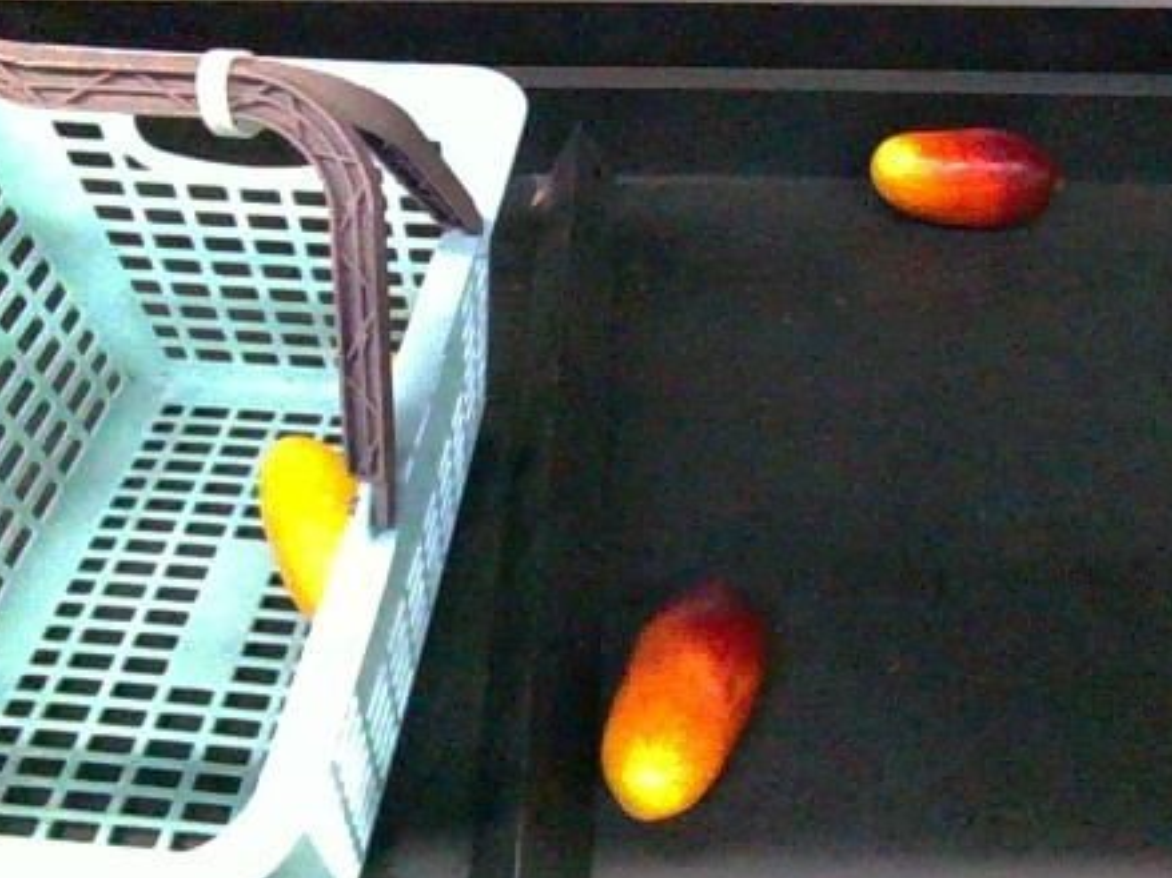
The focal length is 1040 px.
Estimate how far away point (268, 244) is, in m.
0.566
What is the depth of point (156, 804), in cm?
47.6
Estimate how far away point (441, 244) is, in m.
0.403
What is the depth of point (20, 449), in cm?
54.4
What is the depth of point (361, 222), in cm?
29.5
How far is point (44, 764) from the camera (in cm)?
48.9
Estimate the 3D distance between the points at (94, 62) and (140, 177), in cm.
29.5
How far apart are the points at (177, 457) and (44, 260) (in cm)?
12.4
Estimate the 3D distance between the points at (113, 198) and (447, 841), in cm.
38.1
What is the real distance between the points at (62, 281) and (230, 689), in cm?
24.8
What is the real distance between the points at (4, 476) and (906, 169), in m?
0.557
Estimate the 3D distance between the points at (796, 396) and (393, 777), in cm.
31.1
